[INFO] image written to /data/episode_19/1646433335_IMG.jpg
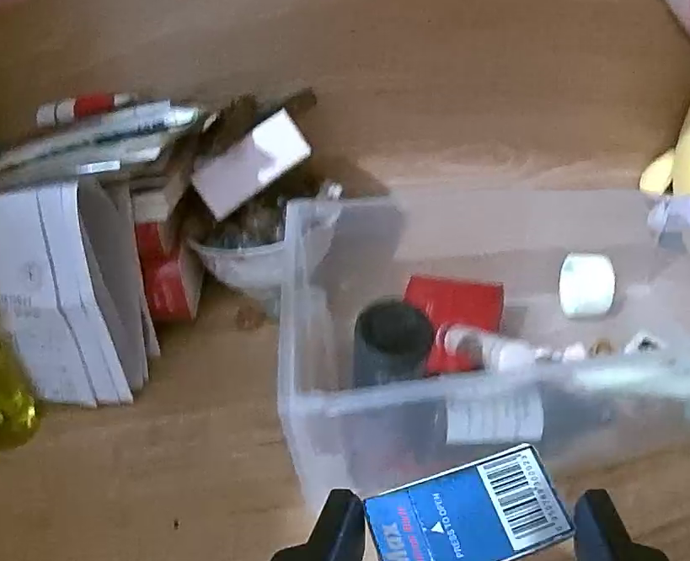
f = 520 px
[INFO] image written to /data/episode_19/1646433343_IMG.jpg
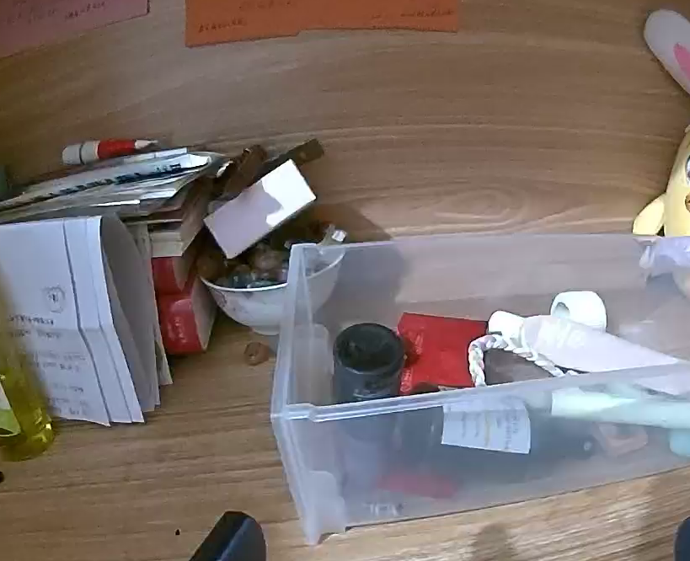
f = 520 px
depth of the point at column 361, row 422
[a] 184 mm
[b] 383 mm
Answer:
a
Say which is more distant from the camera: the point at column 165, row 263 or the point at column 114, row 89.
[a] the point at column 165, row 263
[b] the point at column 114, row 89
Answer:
b
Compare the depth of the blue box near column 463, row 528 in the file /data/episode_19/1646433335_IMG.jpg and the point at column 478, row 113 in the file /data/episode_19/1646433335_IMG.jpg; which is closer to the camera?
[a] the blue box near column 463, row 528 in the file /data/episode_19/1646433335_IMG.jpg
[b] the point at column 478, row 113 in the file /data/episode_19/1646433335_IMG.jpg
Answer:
a
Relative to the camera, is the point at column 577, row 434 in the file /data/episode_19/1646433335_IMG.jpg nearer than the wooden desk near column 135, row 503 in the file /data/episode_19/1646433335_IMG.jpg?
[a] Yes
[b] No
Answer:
a
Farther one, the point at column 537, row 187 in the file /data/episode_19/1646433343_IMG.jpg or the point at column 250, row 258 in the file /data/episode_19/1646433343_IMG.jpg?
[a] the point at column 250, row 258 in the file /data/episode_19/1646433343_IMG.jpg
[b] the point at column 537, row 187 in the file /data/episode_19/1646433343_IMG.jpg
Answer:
b
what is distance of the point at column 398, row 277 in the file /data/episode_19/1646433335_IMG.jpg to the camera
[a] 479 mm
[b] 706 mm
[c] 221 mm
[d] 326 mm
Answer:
d
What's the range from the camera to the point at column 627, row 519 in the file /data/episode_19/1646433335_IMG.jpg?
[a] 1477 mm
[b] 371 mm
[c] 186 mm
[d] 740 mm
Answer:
c
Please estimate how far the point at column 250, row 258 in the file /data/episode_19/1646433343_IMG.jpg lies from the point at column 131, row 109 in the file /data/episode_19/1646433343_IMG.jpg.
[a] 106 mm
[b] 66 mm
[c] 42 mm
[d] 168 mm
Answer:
d
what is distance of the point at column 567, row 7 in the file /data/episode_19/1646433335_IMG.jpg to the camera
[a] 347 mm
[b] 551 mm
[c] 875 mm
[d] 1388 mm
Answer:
a
